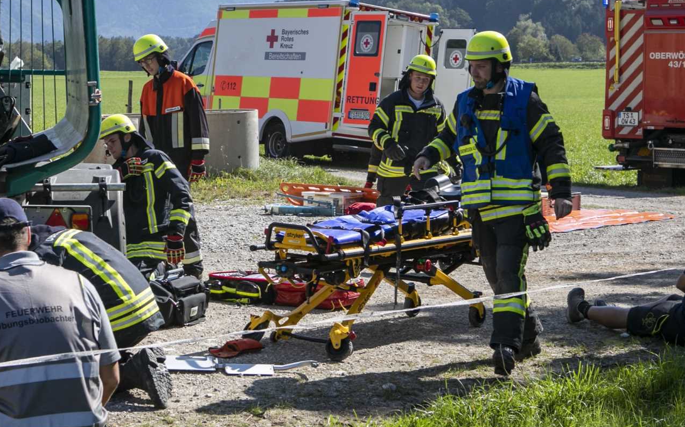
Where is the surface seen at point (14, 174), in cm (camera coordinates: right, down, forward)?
(-185, -22, 598)

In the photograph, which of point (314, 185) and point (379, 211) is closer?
point (379, 211)

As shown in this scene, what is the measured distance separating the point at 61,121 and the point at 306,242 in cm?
208

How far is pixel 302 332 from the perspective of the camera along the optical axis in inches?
250

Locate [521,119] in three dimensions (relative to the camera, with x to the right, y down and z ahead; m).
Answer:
(0.95, -0.50, 5.69)

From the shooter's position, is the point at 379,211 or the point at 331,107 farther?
the point at 331,107

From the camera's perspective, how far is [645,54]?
1522 centimetres

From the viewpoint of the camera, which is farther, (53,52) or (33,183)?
(53,52)

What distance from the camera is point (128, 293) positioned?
4.46 metres

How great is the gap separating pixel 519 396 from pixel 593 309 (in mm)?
1935

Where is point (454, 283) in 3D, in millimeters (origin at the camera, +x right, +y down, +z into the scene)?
(712, 442, 6796)

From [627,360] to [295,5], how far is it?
13.0 meters

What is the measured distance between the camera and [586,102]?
2011 inches

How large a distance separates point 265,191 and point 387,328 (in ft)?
23.4

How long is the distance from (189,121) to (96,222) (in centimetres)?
214

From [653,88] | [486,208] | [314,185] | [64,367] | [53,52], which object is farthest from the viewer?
[653,88]

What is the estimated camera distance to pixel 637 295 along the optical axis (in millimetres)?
7684

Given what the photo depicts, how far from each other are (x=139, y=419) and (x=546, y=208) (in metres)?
6.58

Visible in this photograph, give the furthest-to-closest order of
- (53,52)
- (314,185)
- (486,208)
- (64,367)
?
(314,185)
(53,52)
(486,208)
(64,367)

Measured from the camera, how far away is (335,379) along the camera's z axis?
5517 millimetres

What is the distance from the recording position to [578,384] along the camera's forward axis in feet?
16.4

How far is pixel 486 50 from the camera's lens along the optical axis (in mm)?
5655

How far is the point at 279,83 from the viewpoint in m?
18.1
